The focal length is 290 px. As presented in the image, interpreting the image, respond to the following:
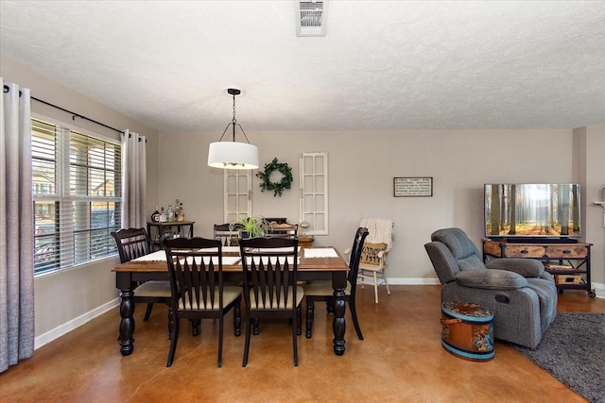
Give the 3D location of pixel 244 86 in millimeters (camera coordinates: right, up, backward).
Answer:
(-565, 1121, -2828)

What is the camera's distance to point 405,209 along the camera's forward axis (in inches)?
181

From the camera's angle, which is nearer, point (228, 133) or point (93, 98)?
point (93, 98)

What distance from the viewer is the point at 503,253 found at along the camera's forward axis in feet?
12.8

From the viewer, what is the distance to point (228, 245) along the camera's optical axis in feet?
11.9

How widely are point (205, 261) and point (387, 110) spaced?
8.92 ft

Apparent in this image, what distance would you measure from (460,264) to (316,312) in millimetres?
1656

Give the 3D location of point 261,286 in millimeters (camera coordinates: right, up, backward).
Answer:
(-318, -659, -2254)

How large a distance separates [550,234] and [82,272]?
584 centimetres

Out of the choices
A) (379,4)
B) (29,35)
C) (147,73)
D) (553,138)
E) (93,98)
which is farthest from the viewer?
(553,138)

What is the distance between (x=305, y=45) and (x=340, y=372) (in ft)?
7.94

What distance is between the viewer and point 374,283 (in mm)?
3768

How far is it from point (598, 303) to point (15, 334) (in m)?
6.05

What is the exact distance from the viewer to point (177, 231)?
445 centimetres

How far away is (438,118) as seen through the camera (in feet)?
12.8

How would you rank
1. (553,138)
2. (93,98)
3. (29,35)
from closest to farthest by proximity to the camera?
(29,35) → (93,98) → (553,138)

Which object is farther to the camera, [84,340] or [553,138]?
[553,138]

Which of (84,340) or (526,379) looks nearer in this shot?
(526,379)

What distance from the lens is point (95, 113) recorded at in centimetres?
325

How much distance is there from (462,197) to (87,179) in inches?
199

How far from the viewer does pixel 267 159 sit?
4617 mm

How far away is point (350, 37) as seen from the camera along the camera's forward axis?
6.54 ft

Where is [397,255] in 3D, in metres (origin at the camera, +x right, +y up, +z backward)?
(1.50, -0.85, -4.58)
